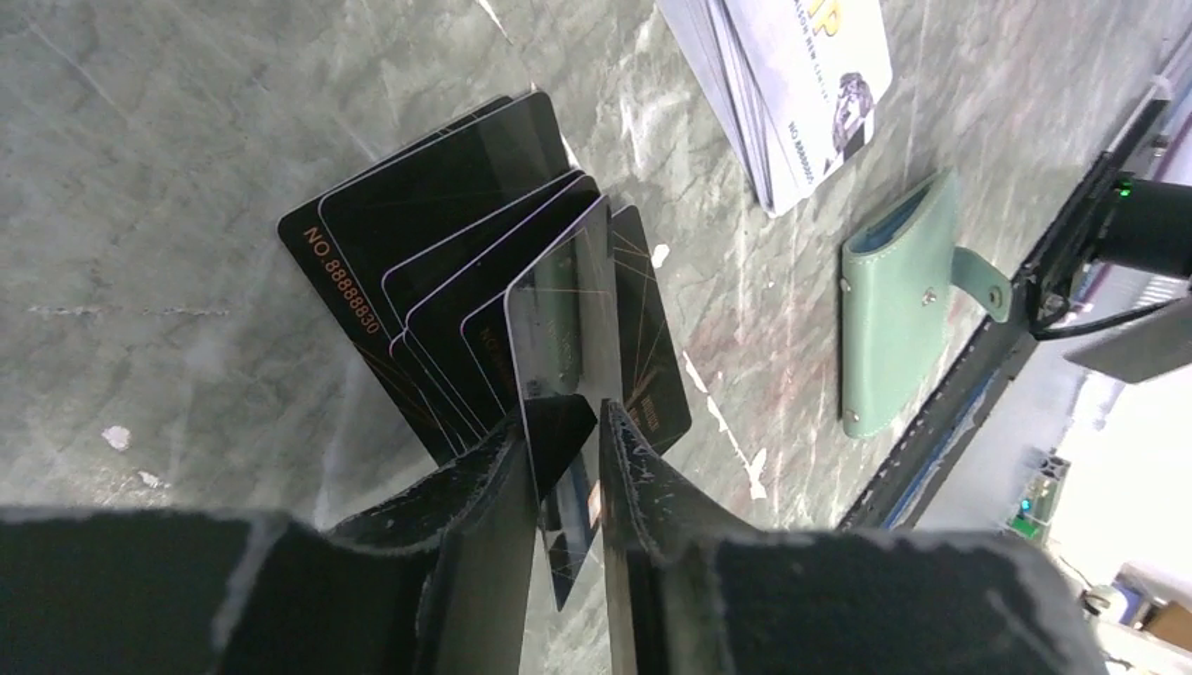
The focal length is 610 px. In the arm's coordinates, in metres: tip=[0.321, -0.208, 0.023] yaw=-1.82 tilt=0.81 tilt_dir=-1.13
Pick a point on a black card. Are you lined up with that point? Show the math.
Black card: at (651, 376)
Where the gripper would land if lowered straight down: (569, 412)
Gap right in the picture ~ 0.036 m
Gap up in the picture ~ -0.005 m (measured in the arm's xy plane; from this camera angle, the point appears above the landing spot)
Picture right, in the arm's axes = (cos(yaw), sin(yaw)) = (cos(-1.82), sin(-1.82)) = (-0.247, -0.969)
Picture up, in the arm's axes = (-sin(yaw), cos(yaw)) = (0.969, -0.247)
Move = gap right * picture right + gap up * picture up = 0.036 * (-0.247, -0.969) + (-0.005) * (0.969, -0.247) = (-0.014, -0.034) m
Target = tip + move = (0.321, -0.208) + (-0.014, -0.034) = (0.307, -0.242) m
Length of the move = sqrt((-0.014)**2 + (-0.034)**2) = 0.037 m
Lined up (within 0.02 m)? 0.037 >= 0.02, so no
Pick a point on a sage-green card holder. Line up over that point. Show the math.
Sage-green card holder: at (904, 260)
Where the gripper would land if lowered straight down: (569, 412)
Gap right in the picture ~ 0.163 m
Gap up in the picture ~ 0.011 m
Picture right, in the arm's axes = (cos(yaw), sin(yaw)) = (cos(-1.82), sin(-1.82)) = (-0.247, -0.969)
Picture up, in the arm's axes = (-sin(yaw), cos(yaw)) = (0.969, -0.247)
Move = gap right * picture right + gap up * picture up = 0.163 * (-0.247, -0.969) + 0.011 * (0.969, -0.247) = (-0.030, -0.161) m
Target = tip + move = (0.321, -0.208) + (-0.030, -0.161) = (0.291, -0.369) m
Length of the move = sqrt((-0.030)**2 + (-0.161)**2) = 0.164 m
Already lined up (within 0.02 m)? 0.164 >= 0.02, so no
